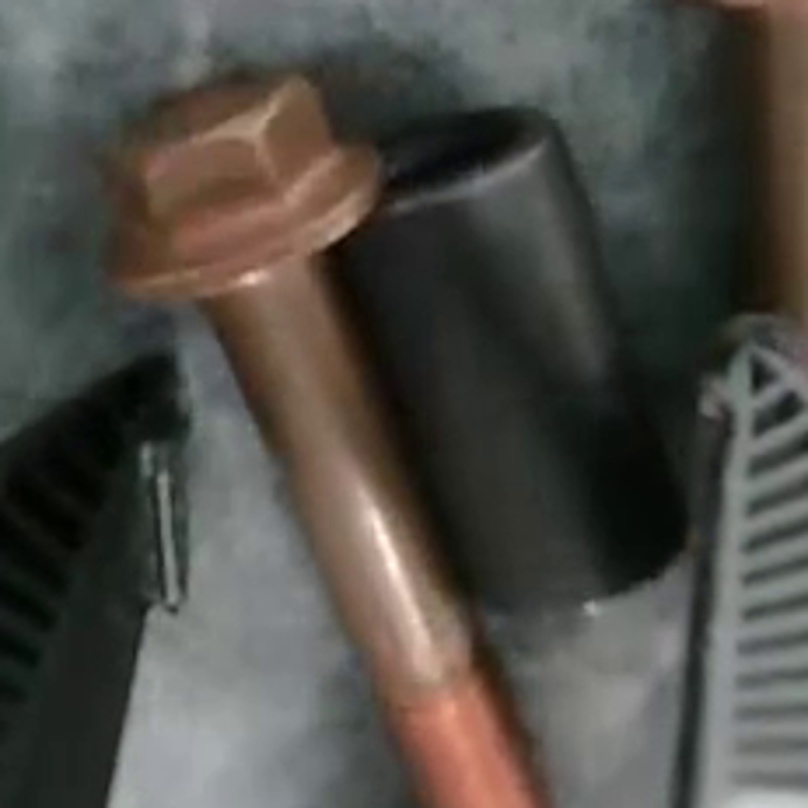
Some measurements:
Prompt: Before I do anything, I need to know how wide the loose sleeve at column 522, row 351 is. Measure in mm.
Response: 17 millimetres

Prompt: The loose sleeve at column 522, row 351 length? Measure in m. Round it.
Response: 0.04 metres

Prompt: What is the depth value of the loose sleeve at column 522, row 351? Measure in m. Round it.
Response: 0.11 metres

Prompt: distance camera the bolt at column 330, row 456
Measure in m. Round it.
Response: 0.12 metres

